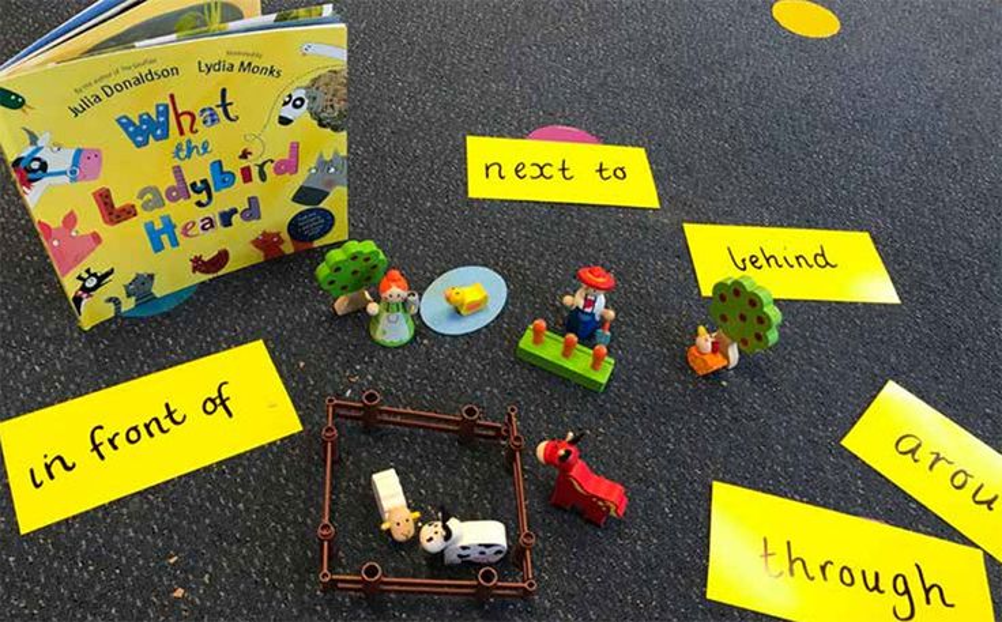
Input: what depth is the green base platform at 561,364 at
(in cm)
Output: 107.3 centimeters
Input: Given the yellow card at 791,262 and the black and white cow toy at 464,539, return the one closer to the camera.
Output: the black and white cow toy
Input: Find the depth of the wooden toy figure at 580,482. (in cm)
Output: 97.4 centimeters
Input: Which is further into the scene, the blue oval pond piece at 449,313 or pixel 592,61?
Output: pixel 592,61
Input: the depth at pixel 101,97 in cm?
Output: 93.8 centimeters
